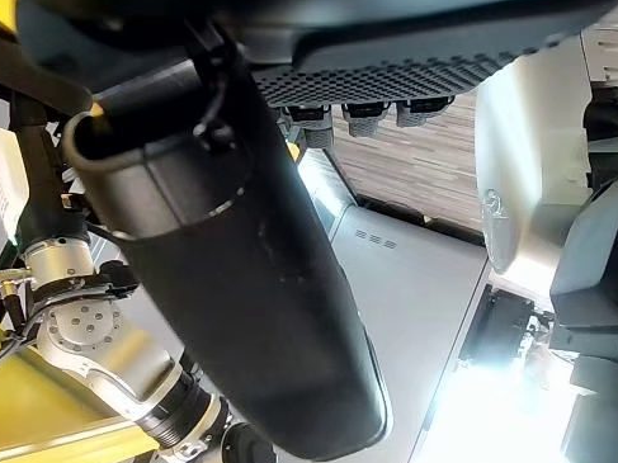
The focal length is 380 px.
which nearer pixel column 528, row 163 vs pixel column 541, row 47 = pixel column 541, row 47
depth separation pixel column 534, row 268 to pixel column 395, row 175 (meters) = 1.261
closer: pixel column 557, row 93 or pixel column 334, row 425 = pixel column 334, row 425
pixel column 586, row 55 depth value (meters) = 0.220
Distance (pixel column 395, row 175, pixel column 557, row 93) (meters) = 1.278
